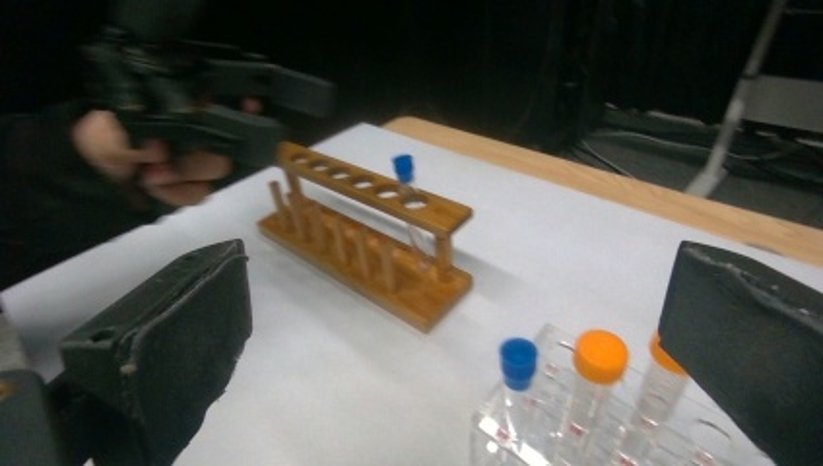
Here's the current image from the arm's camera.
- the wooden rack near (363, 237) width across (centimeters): 10.2
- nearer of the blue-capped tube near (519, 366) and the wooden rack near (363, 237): blue-capped tube
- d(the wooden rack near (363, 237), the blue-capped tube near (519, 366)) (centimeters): 19.8
